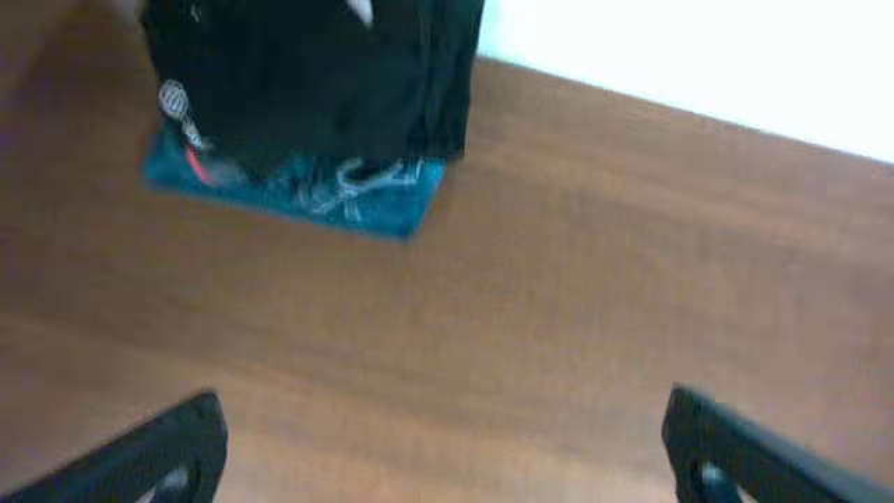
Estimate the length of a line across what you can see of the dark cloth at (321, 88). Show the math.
Real size ≈ 24.2 cm
Endpoints: (185, 88), (468, 88)
Apparent size = 468 − 185 = 283 px
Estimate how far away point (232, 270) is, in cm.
44.5
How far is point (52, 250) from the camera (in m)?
0.435
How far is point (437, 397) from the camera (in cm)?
42.7
